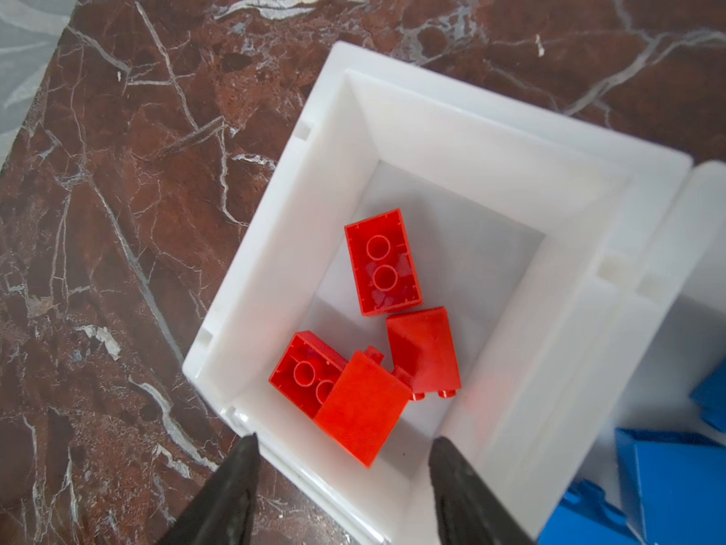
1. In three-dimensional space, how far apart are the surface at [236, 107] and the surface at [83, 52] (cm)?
Roughly 18.8 centimeters.
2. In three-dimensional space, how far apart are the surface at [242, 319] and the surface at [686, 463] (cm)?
Roughly 19.3 centimeters.
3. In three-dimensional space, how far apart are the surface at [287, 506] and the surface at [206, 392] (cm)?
Roughly 10.7 centimeters.
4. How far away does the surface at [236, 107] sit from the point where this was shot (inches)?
The depth is 8.7 inches.
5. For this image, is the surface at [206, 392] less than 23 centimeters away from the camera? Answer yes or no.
Yes.
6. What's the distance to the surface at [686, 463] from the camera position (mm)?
135 millimeters, roughly.
